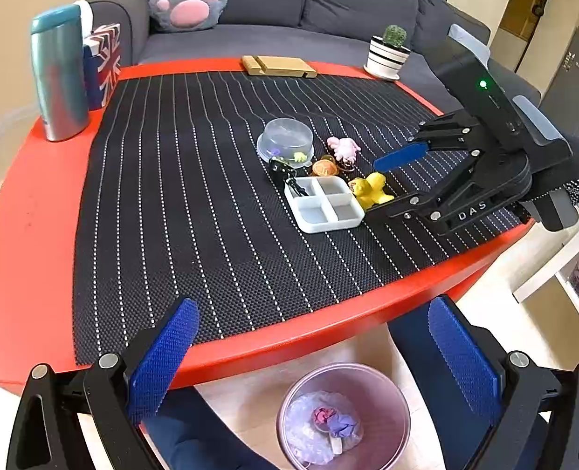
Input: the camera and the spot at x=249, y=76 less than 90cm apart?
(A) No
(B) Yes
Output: B
